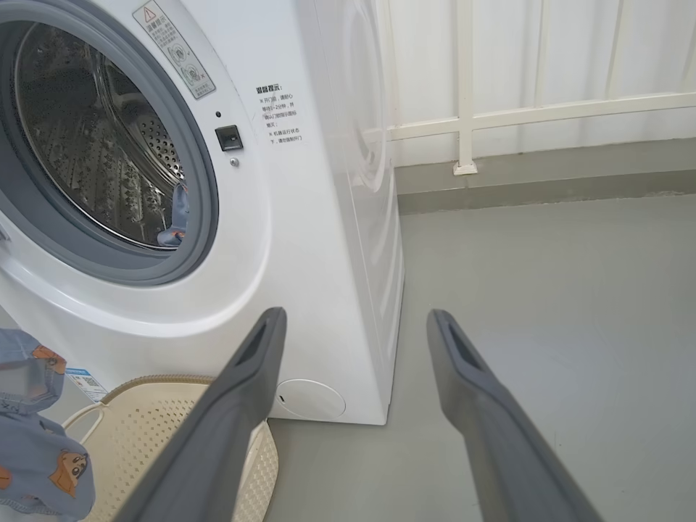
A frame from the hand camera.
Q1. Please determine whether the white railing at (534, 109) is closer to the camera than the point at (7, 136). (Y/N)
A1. N

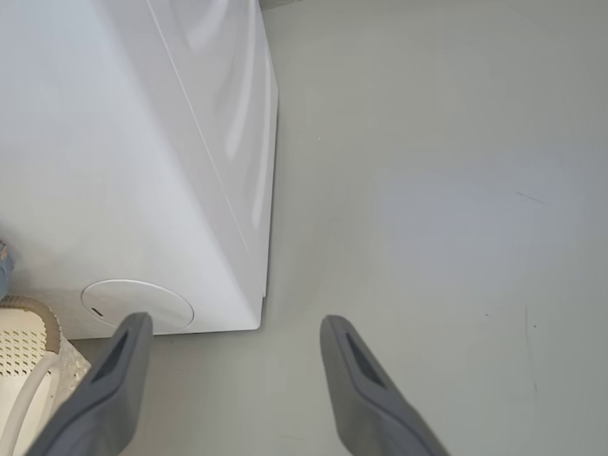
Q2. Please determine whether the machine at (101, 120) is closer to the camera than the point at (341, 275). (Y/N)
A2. Y

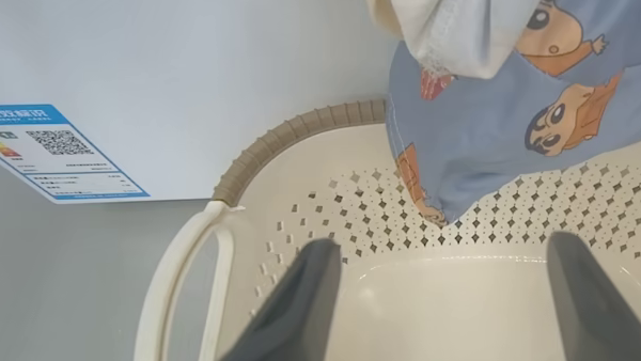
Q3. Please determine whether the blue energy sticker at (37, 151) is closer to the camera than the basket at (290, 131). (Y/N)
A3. N

